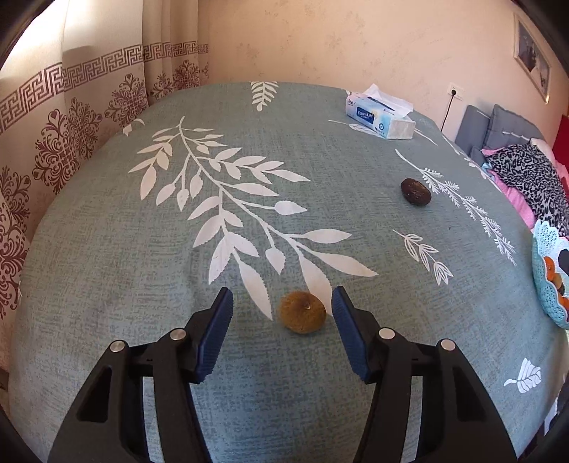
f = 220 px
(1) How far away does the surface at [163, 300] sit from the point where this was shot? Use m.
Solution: 0.129
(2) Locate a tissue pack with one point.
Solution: [380, 119]
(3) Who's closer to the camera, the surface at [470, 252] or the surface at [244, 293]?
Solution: surface at [244, 293]
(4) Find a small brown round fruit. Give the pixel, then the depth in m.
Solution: [302, 311], 0.116m
